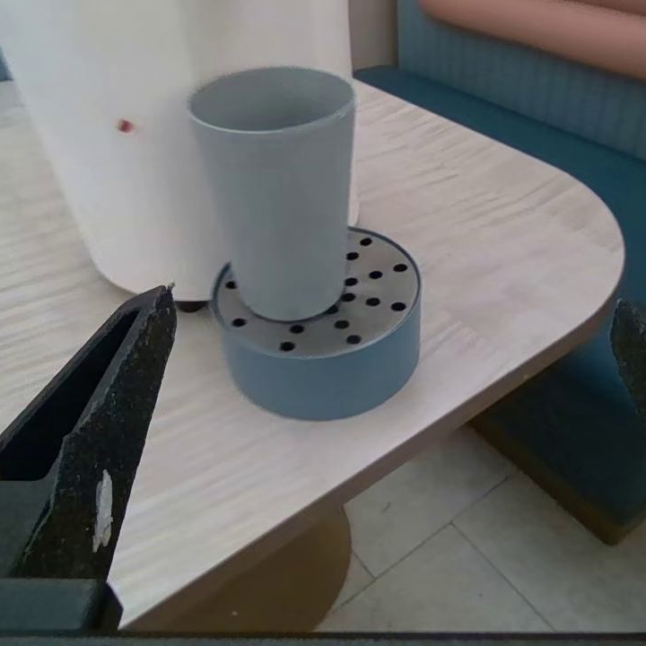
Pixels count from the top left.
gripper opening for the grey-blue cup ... 6.3 centimetres.
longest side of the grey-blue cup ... 12.7 centimetres.
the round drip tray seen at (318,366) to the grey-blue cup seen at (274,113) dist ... 13.0 centimetres.
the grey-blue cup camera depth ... 29.7 centimetres.
